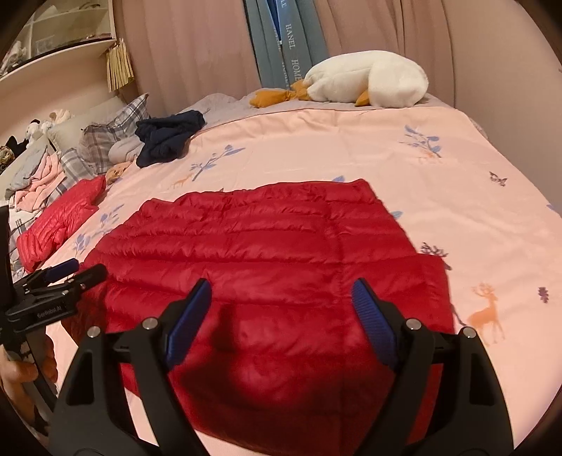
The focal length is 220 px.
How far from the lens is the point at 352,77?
0.605 meters

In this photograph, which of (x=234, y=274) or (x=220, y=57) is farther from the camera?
(x=220, y=57)

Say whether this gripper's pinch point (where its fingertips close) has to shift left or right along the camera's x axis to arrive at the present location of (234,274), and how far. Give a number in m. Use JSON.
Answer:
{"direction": "left", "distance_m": 0.034}

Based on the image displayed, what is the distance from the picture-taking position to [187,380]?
9.9 cm

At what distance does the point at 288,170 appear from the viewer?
445mm

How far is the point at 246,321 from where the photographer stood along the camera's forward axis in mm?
125

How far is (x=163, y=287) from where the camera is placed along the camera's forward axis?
14.7 cm

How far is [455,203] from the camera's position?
0.259 meters

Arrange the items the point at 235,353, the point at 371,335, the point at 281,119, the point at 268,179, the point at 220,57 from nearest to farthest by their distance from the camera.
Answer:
1. the point at 371,335
2. the point at 235,353
3. the point at 268,179
4. the point at 281,119
5. the point at 220,57

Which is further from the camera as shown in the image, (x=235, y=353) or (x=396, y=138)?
(x=396, y=138)

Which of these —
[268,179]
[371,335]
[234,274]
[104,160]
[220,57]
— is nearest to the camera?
[371,335]

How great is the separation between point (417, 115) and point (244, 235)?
681 millimetres

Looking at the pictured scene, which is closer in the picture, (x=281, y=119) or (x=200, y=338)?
(x=200, y=338)

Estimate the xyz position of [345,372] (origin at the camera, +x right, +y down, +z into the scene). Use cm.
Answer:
(3.7, 8.8, 10.1)

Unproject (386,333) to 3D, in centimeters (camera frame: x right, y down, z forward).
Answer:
(4.1, 4.4, 7.0)

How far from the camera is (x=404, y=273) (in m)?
0.139

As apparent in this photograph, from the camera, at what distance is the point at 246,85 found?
4.017 ft

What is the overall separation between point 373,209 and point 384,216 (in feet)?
0.049

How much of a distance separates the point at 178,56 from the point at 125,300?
5.556 feet

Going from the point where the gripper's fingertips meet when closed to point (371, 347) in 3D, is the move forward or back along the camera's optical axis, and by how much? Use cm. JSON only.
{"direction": "back", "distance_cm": 2.0}

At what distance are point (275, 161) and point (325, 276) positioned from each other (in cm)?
39.9

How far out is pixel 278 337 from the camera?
4.61 inches

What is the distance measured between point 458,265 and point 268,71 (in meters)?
1.416

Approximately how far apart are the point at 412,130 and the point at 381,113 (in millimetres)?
113

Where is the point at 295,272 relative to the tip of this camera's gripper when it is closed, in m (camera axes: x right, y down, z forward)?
(0.009, -0.002, 0.018)

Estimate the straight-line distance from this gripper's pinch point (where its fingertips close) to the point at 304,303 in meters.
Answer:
0.021

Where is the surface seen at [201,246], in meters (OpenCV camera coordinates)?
(-0.066, 0.019, 0.170)
